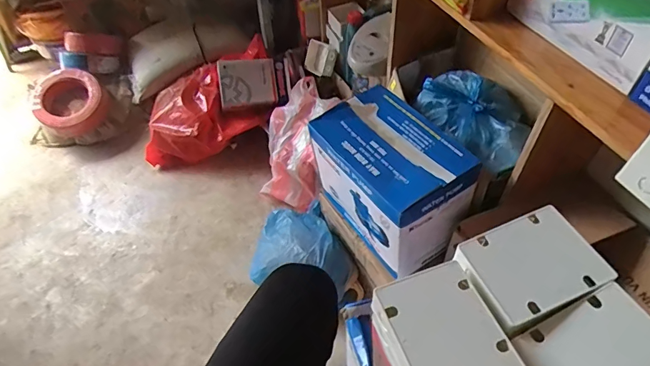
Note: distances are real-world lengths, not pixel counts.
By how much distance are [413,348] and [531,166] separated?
49.4cm

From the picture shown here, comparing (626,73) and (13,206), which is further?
(13,206)

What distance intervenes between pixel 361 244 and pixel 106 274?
0.836m

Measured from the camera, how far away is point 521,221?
1.642ft

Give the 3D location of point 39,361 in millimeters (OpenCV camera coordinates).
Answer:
(-798, 498, 1167)

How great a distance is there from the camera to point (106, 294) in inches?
49.56

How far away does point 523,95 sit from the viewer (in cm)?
103.3

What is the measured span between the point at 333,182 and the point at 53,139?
1.544 m

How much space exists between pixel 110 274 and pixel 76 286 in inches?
4.14

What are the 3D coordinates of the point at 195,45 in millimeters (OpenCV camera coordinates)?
(-559, -593, 1800)

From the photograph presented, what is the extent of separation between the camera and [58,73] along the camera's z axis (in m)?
2.004

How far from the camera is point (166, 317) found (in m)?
1.186

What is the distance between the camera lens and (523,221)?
501 mm

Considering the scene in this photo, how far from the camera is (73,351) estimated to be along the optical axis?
3.865 feet

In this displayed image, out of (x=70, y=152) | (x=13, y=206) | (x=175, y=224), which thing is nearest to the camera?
(x=175, y=224)

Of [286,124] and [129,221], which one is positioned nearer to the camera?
[286,124]

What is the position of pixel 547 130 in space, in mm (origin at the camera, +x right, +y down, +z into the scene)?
(371, -88, 696)

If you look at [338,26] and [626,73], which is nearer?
[626,73]

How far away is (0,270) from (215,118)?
34.16 inches

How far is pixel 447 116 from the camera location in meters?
0.972

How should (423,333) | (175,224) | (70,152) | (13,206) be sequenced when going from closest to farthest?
(423,333) → (175,224) → (13,206) → (70,152)

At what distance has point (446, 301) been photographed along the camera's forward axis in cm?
44.8

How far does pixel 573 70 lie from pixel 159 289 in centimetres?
110.5
